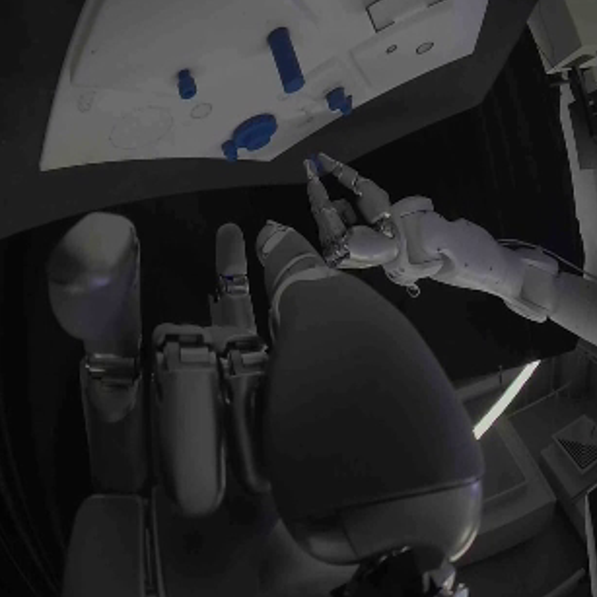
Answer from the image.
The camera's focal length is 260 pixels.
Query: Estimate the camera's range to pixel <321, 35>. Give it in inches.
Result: Approximately 7.3 inches.
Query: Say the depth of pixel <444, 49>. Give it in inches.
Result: Approximately 9.7 inches.
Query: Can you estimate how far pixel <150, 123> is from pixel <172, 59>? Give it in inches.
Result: Approximately 3.5 inches.
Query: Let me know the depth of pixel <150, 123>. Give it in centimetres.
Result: Approximately 20.2 centimetres.
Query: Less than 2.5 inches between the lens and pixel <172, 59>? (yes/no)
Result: No.
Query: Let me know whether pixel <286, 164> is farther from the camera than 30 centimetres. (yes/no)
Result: Yes.
